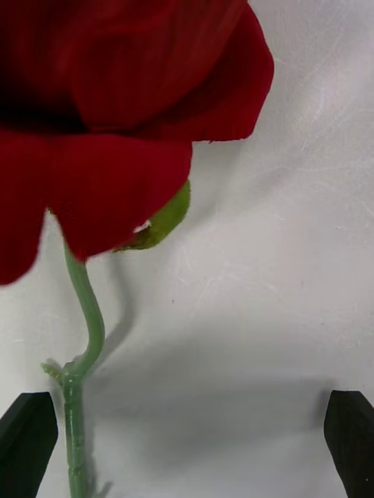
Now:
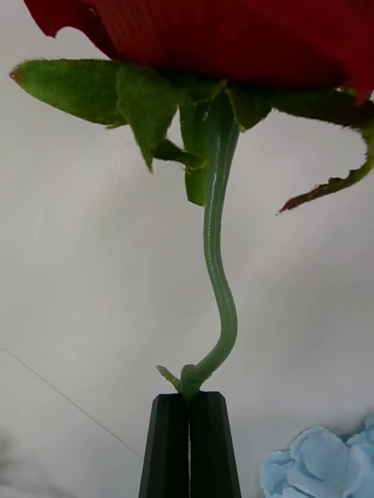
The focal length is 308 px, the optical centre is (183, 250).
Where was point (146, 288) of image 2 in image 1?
[18, 329]
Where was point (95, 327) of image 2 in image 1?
out of view
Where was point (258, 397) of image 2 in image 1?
out of view
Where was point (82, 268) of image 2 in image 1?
out of view
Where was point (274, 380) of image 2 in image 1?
[273, 488]
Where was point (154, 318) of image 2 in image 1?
[42, 384]
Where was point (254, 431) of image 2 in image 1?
out of view
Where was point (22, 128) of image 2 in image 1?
out of view
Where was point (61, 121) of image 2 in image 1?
out of view
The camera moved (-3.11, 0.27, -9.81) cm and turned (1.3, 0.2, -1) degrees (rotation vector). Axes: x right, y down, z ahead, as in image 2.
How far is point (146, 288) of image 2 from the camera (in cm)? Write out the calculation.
In image 1: (18, 329)
Lens distortion: small
Corrected for the turn = (18, 329) rotated by (-1.3, -0.2, 1) degrees = (14, 334)
Shift in x = 14 - 146 = -132 px
Pixels from centre = 14 - 183 = -169 px
Depth = (focal length * move right - pixels from centre * move ahead) / shift = (308 * (-3.11) - (-169) * (-9.81)) / (-132) = (-957.88 - 1657.89) / (-132) = -2615.77 / (-132) = 19.8 cm
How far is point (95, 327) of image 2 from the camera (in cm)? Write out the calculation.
In image 1: out of view, so can't triangulate
Depth by eye ~ 20.7 cm
